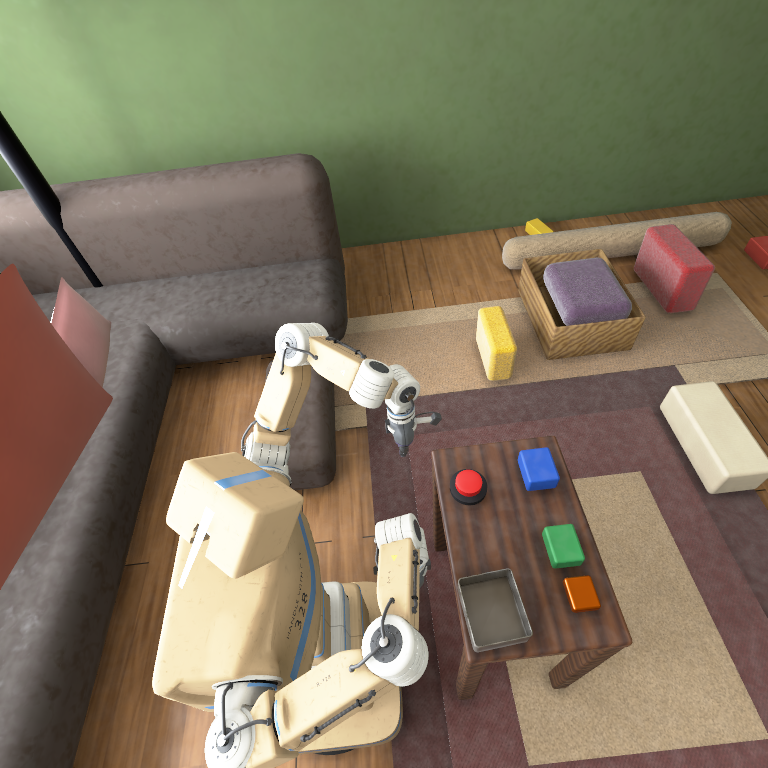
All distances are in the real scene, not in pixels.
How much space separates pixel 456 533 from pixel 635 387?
1.69m

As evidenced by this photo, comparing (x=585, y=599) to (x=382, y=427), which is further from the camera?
(x=382, y=427)

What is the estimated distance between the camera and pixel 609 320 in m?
2.51

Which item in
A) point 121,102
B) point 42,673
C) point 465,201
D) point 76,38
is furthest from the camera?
point 465,201

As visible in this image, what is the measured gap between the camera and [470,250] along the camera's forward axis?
3442mm

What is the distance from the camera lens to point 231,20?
2486 millimetres

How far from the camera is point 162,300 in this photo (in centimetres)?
270.6

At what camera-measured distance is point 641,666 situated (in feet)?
5.69

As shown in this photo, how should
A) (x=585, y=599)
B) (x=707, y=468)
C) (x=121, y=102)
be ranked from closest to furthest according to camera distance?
1. (x=585, y=599)
2. (x=707, y=468)
3. (x=121, y=102)

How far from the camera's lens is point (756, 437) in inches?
90.98

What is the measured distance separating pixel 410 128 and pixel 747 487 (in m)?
2.64

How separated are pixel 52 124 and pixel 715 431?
3.87 m

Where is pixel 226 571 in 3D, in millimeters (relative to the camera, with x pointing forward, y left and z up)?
(752, 248, -295)

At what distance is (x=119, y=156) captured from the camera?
9.693 ft

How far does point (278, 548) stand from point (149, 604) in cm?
163.1

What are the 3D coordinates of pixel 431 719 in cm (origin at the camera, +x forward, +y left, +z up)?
(170.0, -16.9, -119.3)

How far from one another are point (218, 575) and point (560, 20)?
10.404ft

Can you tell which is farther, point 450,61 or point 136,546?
point 450,61

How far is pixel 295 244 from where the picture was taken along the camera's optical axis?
2.74 meters

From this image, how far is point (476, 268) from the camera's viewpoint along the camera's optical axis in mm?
3307

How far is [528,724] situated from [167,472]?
76.88 inches

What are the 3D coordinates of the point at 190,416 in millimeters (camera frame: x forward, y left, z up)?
(2695, 1091, -183)

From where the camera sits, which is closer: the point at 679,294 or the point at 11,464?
the point at 11,464
